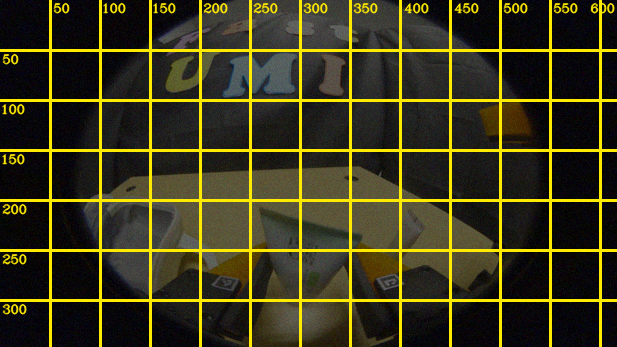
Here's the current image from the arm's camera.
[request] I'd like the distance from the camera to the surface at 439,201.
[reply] It's roughly 66.9 cm from the lens.
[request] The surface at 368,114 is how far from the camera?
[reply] 74.1 cm.
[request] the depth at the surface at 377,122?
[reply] I'd say 73.7 cm.
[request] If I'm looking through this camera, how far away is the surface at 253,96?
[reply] Roughly 68.9 cm from the viewpoint.
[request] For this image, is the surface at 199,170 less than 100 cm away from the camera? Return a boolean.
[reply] True
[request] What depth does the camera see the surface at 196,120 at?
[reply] It's 62.9 cm away.
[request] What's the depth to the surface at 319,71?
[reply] About 72.4 cm from the camera.
